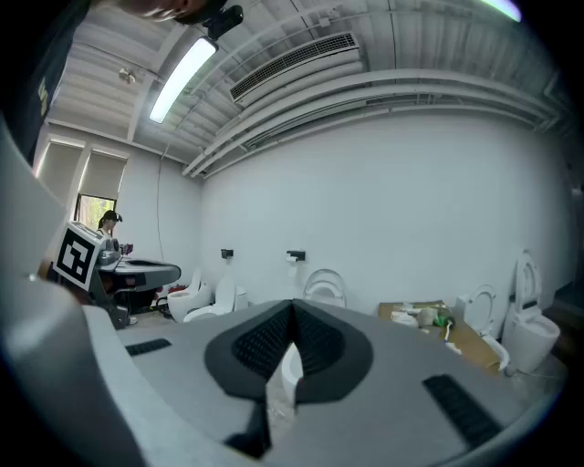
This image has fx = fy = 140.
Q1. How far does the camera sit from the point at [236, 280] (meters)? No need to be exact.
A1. 1.83m.

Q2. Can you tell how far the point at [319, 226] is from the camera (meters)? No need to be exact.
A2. 1.33m.

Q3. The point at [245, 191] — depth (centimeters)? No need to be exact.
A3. 188cm.

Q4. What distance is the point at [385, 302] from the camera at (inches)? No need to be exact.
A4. 38in.

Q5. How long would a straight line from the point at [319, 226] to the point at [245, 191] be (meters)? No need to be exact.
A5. 1.21m.

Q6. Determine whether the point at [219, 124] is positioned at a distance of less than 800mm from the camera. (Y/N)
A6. N.

